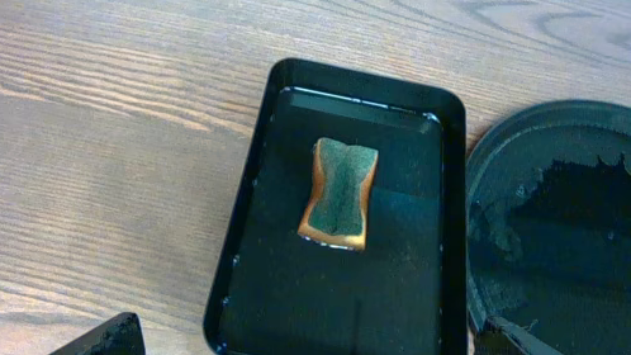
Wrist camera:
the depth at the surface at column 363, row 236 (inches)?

13.0 inches

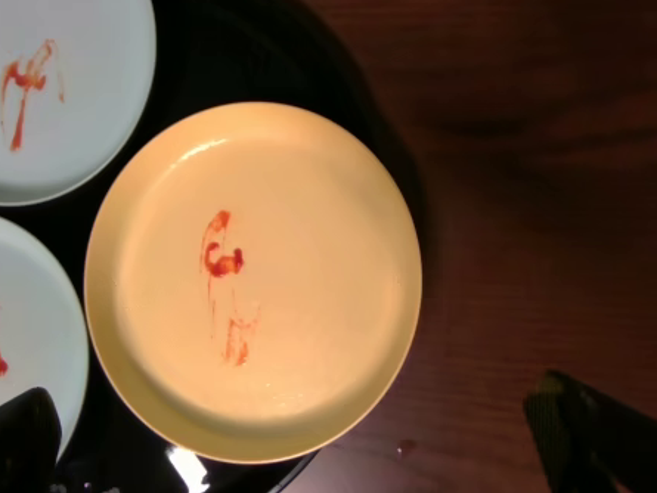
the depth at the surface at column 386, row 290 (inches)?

9.7 inches

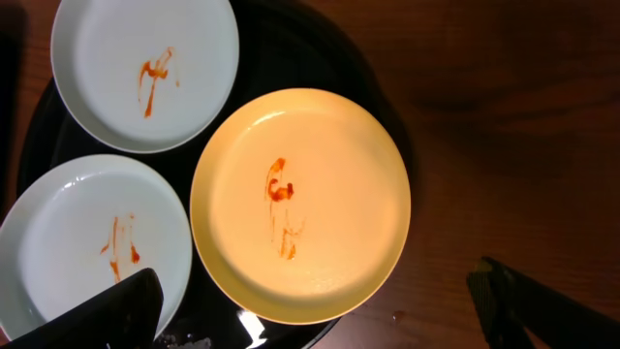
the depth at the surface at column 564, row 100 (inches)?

9.9 inches

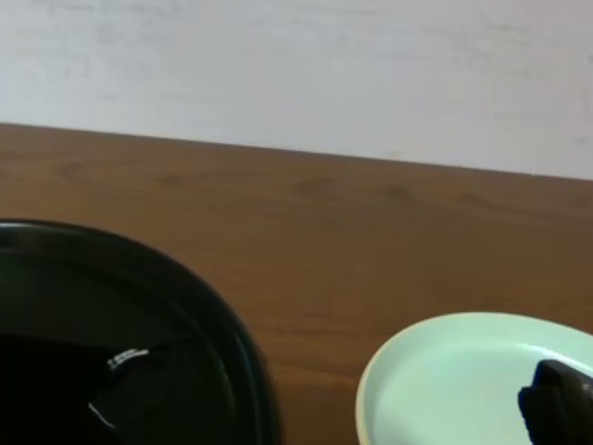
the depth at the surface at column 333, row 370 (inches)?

13.3 inches

